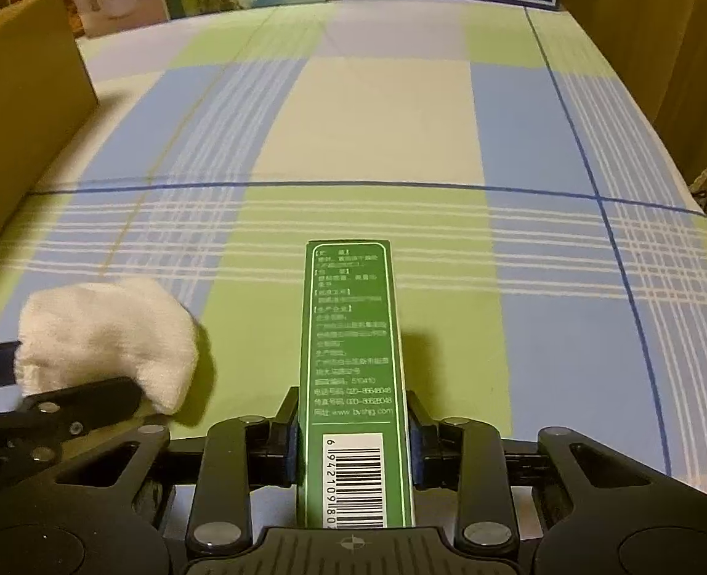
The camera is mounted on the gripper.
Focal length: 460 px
how far away is the barcode located at (x=356, y=482) from the camera in this shot
Round it. Spell it out. -> Ten centimetres.
The table located at (x=384, y=123) vs pixel (x=12, y=361): is the first one nearer the camera? (yes/no) -> No.
Find the distance between pixel (x=297, y=122) and the camera. Round it. Spell it out. -> Thirty-two centimetres.
From this vantage point, how far off is pixel (x=271, y=36)? Round it. Spell it out. -> Forty-two centimetres.
distance camera pixel (x=608, y=140)
Round it. Spell it out. -> Thirty centimetres.
Next: pixel (x=277, y=381) or pixel (x=647, y=225), which is closer to the camera? -> Pixel (x=277, y=381).
